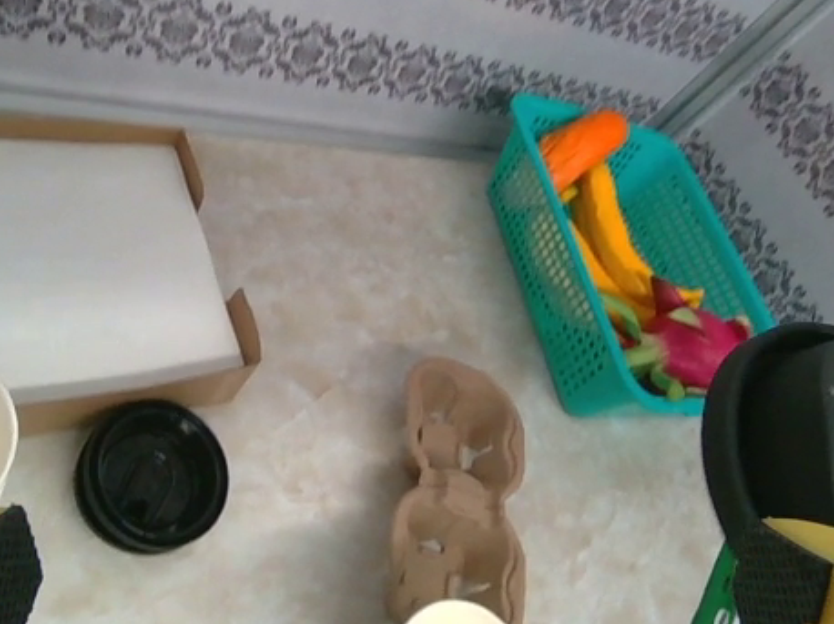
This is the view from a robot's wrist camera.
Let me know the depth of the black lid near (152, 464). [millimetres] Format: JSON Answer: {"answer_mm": 437}
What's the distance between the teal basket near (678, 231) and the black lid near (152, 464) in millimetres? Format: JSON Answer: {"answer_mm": 637}
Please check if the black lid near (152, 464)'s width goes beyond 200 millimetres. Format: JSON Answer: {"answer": false}
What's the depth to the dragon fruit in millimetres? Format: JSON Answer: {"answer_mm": 655}
